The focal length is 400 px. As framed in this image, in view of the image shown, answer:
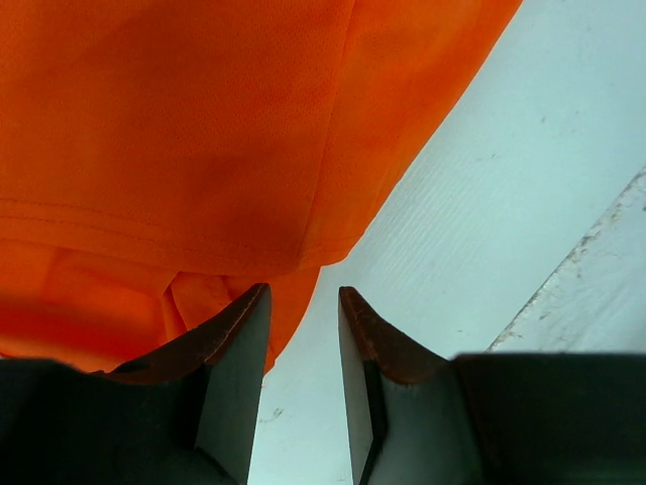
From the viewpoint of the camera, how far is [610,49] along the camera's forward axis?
0.22 metres

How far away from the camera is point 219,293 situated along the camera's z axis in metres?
0.17

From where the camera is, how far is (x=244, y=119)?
0.15 metres

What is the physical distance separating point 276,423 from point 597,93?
0.29 m

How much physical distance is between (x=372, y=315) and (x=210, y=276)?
0.276 ft

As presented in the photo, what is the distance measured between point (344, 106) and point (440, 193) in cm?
10.1

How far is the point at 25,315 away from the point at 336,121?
16.2cm

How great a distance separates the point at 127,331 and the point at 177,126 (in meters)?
0.11

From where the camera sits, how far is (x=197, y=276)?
16.7cm

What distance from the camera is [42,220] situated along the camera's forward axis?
0.496ft

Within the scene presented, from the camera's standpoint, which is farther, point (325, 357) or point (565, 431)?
point (325, 357)

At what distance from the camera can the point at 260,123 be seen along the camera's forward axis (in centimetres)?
14.9

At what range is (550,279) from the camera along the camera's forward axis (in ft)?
0.99

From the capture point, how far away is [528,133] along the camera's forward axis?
23.0cm

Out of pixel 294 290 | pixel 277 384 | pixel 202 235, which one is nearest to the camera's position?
pixel 202 235

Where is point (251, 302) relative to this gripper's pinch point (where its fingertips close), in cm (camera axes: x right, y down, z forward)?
(-1.5, 0.0, -2.6)

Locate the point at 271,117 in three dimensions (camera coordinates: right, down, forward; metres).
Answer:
(-0.018, -0.049, 0.148)

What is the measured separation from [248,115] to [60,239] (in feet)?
0.29

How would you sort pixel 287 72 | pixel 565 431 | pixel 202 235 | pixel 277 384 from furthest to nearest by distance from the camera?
pixel 277 384, pixel 202 235, pixel 287 72, pixel 565 431

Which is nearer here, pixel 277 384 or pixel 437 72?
pixel 437 72

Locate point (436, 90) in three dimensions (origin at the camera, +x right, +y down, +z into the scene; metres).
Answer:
(0.052, -0.069, 0.171)

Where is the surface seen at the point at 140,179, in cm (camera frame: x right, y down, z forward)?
(-6.9, -2.7, 15.2)

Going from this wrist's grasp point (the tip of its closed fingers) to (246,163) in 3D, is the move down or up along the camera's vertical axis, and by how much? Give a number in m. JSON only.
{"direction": "up", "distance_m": 0.051}

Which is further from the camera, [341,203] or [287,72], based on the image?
[341,203]

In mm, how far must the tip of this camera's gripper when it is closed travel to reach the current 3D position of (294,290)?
40

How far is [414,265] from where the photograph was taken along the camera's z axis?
0.25 m

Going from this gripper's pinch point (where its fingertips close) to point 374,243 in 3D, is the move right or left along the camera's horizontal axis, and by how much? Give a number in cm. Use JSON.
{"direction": "right", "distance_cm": 3.8}
